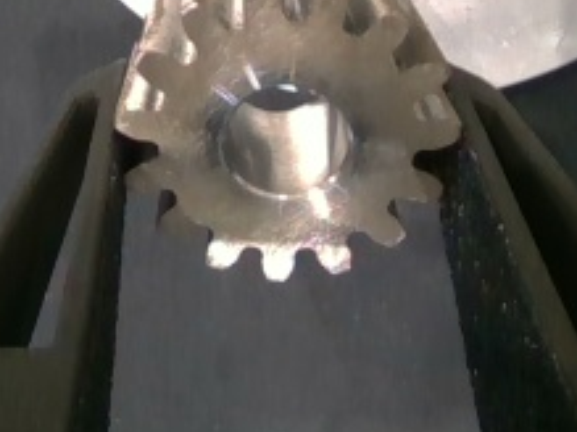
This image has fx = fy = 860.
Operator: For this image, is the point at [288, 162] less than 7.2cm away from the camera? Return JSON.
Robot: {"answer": false}
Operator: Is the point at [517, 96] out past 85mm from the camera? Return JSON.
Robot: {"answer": true}
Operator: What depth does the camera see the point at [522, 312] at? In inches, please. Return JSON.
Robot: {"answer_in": 3.5}
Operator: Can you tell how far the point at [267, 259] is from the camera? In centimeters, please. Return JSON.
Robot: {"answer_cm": 11.8}
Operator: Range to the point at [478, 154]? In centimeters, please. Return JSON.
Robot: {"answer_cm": 10.1}
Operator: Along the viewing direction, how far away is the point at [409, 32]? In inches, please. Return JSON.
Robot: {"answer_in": 4.1}
